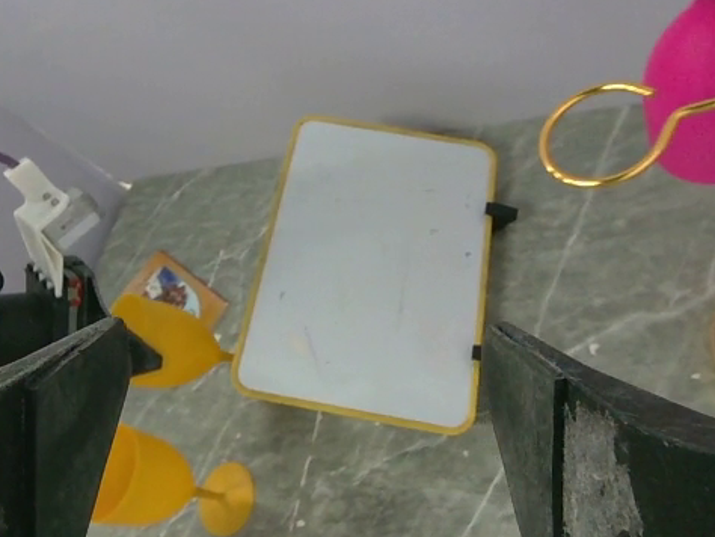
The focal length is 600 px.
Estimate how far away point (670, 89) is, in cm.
33.7
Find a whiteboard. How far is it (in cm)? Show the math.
Location: (365, 308)
Edge pixels: (262, 254), (482, 291)
Span in the image = √((482 − 262)² + (291 − 254)²) = 223 px
Real span ≈ 20.7 cm
Depth = focal length × real span / span in the image = 600 × 20.7 / 223 = 55.7 cm
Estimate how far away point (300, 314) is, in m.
0.535
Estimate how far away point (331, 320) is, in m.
0.533
